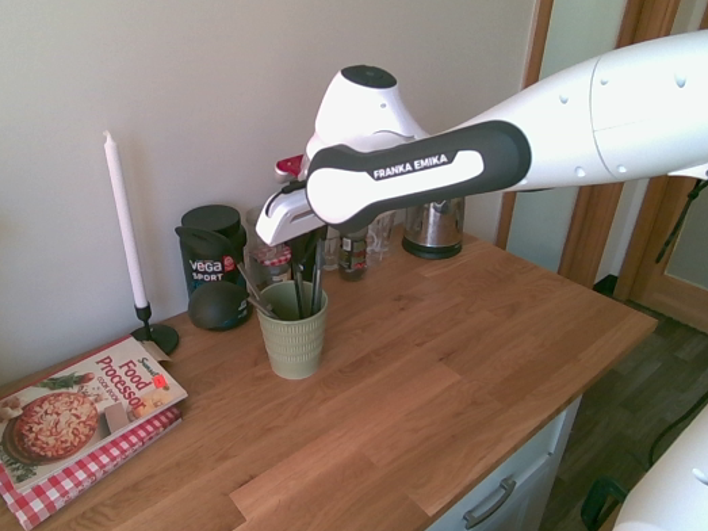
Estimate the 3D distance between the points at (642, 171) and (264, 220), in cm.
45.3
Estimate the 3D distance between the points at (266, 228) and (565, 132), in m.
0.411
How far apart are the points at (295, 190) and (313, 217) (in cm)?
7.0
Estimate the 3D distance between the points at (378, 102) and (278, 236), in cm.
23.3
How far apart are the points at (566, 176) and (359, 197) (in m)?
0.197
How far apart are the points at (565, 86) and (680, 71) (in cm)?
8.2
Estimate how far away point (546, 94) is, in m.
0.458
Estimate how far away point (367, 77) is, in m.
0.638
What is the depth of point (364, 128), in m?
0.650
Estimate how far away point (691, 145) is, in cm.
39.9
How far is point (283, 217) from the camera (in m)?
0.727
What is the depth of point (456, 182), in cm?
49.5
